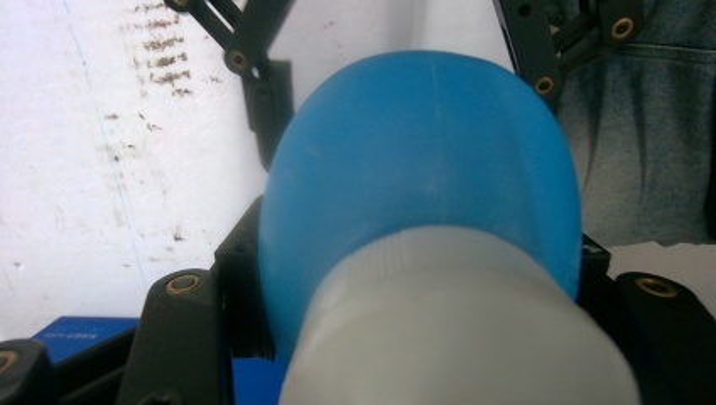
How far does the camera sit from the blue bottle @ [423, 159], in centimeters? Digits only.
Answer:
7.9
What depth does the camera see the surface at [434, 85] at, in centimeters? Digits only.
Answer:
8.4
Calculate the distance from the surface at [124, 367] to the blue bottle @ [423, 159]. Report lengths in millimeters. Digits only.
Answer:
79
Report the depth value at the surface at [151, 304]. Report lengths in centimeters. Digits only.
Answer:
7.9
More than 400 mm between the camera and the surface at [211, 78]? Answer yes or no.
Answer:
No
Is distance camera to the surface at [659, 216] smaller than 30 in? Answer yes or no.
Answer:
Yes
